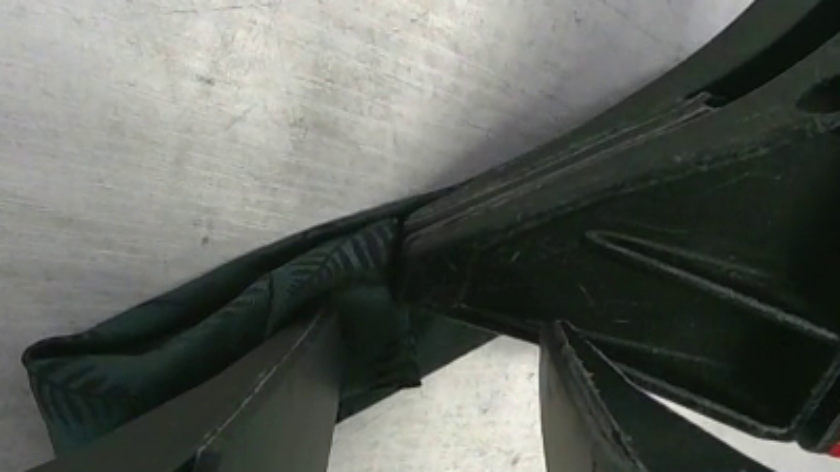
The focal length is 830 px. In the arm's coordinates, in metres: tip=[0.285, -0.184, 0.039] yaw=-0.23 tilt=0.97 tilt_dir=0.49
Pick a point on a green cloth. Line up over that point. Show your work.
Green cloth: pixel (95, 378)
Going straight down, the gripper lands at: (346, 298)
Gap right in the picture ≈ -0.054 m
Gap up in the picture ≈ 0.005 m (measured parallel to the ground, though from here the point appears below the landing spot)
Picture right, in the arm's axes = (cos(yaw), sin(yaw)) = (cos(-0.23), sin(-0.23)) = (0.974, -0.228)
Picture up, in the arm's axes = (-sin(yaw), cos(yaw)) = (0.228, 0.974)
Move = gap right · picture right + gap up · picture up = -0.054 · (0.974, -0.228) + 0.005 · (0.228, 0.974) = (-0.051, 0.017) m
Target = tip + move = (0.285, -0.184) + (-0.051, 0.017) = (0.234, -0.167) m
Length of the move = √((-0.051)² + 0.017²) = 0.054 m
Lined up already (within 0.02 m)? 0.054 ≥ 0.02, so no
